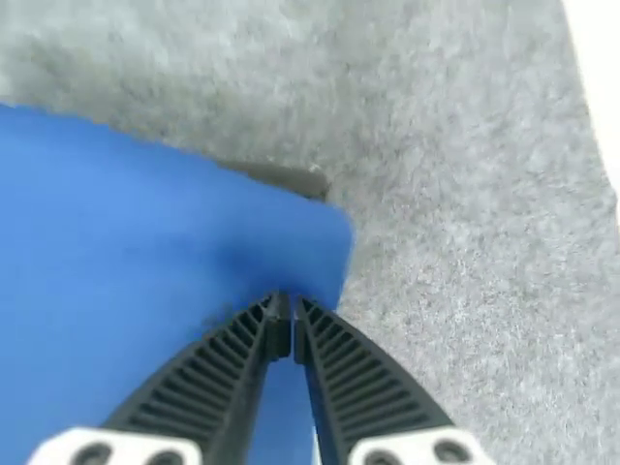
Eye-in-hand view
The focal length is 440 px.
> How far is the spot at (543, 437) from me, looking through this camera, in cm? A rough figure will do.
26 cm.
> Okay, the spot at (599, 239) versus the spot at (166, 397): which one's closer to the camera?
The spot at (166, 397).
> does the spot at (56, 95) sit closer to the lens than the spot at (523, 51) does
Yes.
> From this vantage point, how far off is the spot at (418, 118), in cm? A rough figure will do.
24 cm.
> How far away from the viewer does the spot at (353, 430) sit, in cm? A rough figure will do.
8 cm.
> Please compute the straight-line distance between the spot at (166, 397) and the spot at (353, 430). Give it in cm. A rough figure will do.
4 cm.
